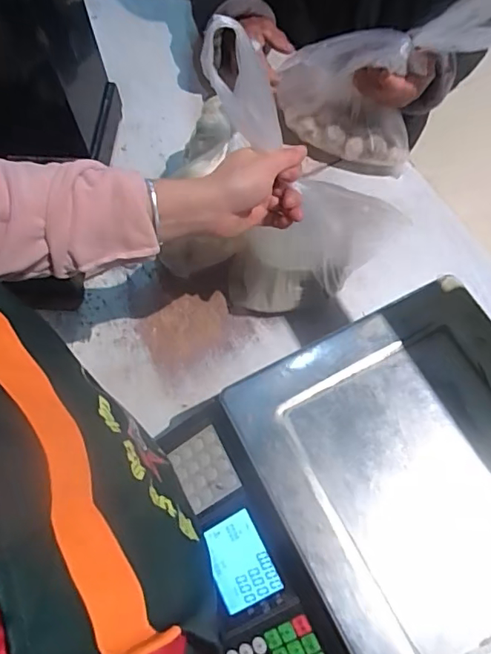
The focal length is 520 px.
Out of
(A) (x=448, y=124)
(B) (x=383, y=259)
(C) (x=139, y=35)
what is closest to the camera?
(B) (x=383, y=259)

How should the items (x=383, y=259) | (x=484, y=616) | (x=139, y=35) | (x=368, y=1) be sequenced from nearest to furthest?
(x=484, y=616) → (x=383, y=259) → (x=368, y=1) → (x=139, y=35)

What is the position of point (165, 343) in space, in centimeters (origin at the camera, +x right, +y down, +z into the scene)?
(-10.9, 2.3, 71.3)

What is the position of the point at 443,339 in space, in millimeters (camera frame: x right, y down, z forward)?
(205, 13, 537)

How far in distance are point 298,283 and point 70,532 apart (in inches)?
17.46

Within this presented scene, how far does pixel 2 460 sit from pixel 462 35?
0.628 metres

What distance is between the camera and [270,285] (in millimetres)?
649

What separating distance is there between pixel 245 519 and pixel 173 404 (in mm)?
201

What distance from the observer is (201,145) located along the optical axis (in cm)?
66.5

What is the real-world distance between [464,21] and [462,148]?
1719 mm

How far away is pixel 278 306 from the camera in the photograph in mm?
679

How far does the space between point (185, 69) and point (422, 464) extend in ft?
2.563

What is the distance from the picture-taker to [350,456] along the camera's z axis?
49.6cm

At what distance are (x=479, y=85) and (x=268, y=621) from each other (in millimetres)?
2089

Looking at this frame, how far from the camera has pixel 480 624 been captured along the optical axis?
44.2cm

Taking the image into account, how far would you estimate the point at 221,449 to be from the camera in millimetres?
550

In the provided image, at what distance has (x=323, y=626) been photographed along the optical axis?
471 millimetres

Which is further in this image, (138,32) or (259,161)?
(138,32)

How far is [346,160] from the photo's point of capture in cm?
79.8

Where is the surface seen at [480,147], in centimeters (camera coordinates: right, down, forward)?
(93.0, -70.7, 205.3)

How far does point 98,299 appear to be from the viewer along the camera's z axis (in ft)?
2.413

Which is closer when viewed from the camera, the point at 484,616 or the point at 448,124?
the point at 484,616

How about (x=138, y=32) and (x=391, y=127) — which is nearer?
(x=391, y=127)
